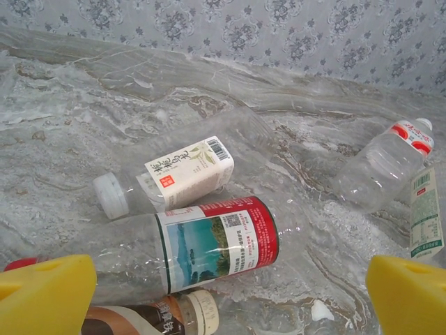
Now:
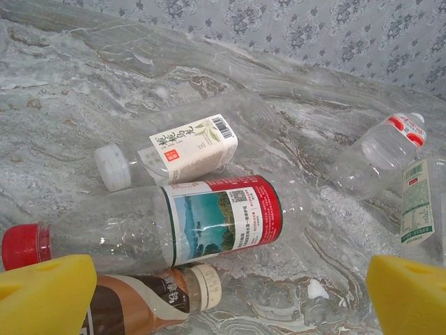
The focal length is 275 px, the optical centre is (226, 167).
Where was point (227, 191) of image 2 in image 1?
[221, 216]
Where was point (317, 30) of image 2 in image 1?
[316, 40]
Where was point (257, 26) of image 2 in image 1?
[255, 42]
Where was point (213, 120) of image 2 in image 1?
[208, 142]
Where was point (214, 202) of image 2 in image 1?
[207, 228]
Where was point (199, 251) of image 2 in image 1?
[194, 278]
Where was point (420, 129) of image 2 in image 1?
[426, 136]
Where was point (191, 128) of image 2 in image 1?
[186, 152]
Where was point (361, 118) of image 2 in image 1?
[366, 126]
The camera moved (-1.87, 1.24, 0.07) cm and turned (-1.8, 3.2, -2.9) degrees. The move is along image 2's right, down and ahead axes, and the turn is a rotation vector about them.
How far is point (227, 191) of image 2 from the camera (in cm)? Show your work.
Match in image 1: (221, 216)
Lens distortion: small
Without the rotation = (221, 216) rotated by (1.8, -3.2, 2.9) degrees = (203, 207)
Shift in x = 203 - 227 = -24 px
Pixels from centre = 203 - 226 = -23 px
Depth = (focal length * move right - pixels from centre * move ahead) / shift = (275 * (-1.87) - (-23) * 0.07) / (-24) = (-514.25 - (-1.61)) / (-24) = -512.64 / (-24) = 21.4 cm
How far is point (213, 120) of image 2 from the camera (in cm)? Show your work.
Match in image 1: (208, 142)
Lens distortion: small
Without the rotation = (208, 142) rotated by (1.8, -3.2, 2.9) degrees = (194, 132)
Shift in x = 194 - 213 = -19 px
Pixels from centre = 194 - 226 = -32 px
Depth = (focal length * move right - pixels from centre * move ahead) / shift = (275 * (-1.87) - (-32) * 0.07) / (-19) = (-514.25 - (-2.24)) / (-19) = -512.01 / (-19) = 26.9 cm
